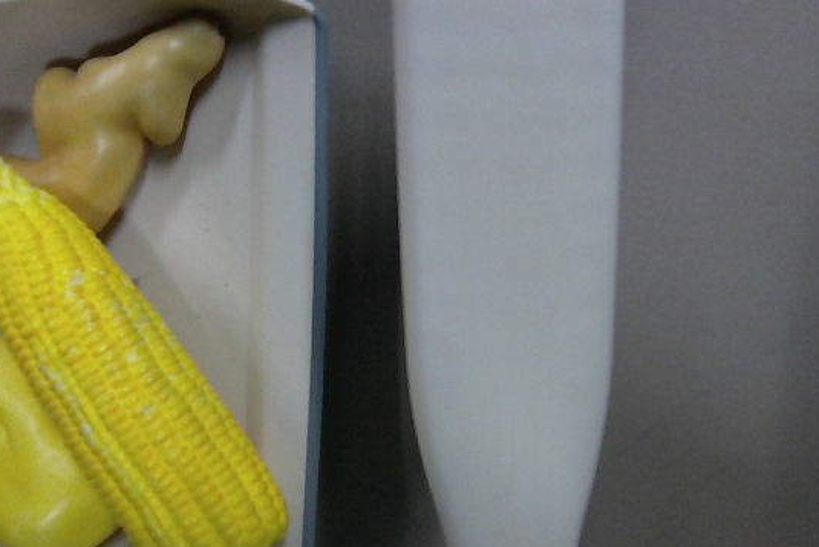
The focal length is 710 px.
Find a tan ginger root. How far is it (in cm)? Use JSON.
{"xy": [98, 112], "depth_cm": 28.9}
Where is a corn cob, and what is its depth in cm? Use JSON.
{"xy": [184, 480], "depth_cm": 26.7}
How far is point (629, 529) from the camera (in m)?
0.323
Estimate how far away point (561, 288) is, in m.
0.114
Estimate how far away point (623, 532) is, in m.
0.323
